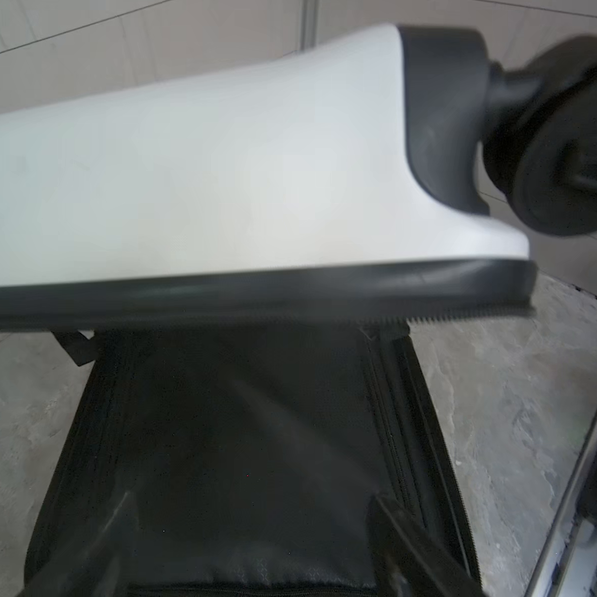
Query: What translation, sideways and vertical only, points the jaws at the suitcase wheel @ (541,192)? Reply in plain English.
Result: In its own frame, the gripper should go toward the suitcase wheel @ (541,192) by 0.118 m to the right and 0.064 m up.
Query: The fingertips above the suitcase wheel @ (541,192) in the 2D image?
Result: No.
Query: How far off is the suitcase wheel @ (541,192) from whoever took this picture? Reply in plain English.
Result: The camera's distance to the suitcase wheel @ (541,192) comes out to 0.139 m.
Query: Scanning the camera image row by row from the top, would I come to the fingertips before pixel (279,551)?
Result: Yes.
